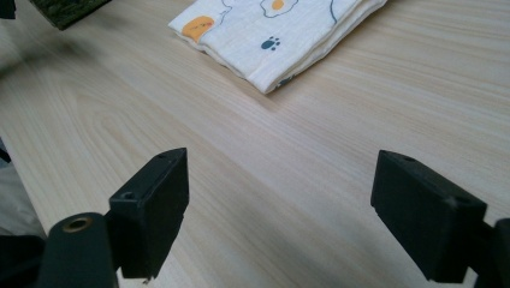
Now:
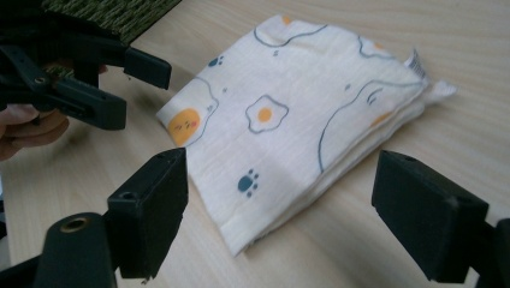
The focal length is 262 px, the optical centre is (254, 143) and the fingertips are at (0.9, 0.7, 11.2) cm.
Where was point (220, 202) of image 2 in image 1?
[247, 57]
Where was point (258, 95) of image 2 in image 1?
out of view
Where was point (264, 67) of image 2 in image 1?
out of view
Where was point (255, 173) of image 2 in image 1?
[275, 37]
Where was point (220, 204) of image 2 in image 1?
[247, 58]
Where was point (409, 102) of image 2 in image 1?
out of view
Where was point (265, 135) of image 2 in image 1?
[280, 16]
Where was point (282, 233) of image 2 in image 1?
[306, 77]
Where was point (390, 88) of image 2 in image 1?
out of view
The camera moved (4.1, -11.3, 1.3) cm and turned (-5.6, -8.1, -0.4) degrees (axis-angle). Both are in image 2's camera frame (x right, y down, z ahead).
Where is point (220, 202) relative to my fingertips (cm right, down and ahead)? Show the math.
In image 1: (247, 57)
Lens distortion: small
With the camera's turn undone = (247, 57) rotated by (5.6, 8.1, 0.4) degrees = (285, 27)
Parallax in y = 27 - 202 = -175 px
Pixels from centre = 27 - 143 = -116 px
Depth = (focal length × move down - pixels from centre × move ahead) / parallax = (262 × (-11.3) - (-116) × 1.3) / (-175) = (-2960.6 - (-150.8)) / (-175) = -2809.8 / (-175) = 16.1 cm
Right of the camera = (x - centre x) × depth / focal length = (220 - 254) × 16.1 / 262 = -2.1 cm
Down from the camera = (y - centre y) × depth / focal length = (202 - 143) × 16.1 / 262 = 3.6 cm
From the fingertips = (right, down, depth) - fingertips = (-2.1, 3.6, 16.1) - (0.9, 0.7, 11.2) = (-3.0, 2.9, 4.9) cm
Between the fingers? no
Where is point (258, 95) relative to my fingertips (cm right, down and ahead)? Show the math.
In image 1: out of view, so can't triangulate
Estimated depth ≈ 19.1 cm
Right of the camera = (x - centre x) × depth / focal length = (258 - 254) × 19.1 / 262 = 0.3 cm
Down from the camera = (y - centre y) × depth / focal length = (95 - 143) × 19.1 / 262 = -3.5 cm
From the fingertips = (right, down, depth) - fingertips = (0.3, -3.5, 19.1) - (0.9, 0.7, 11.2) = (-0.6, -4.2, 7.9) cm
Between the fingers? no
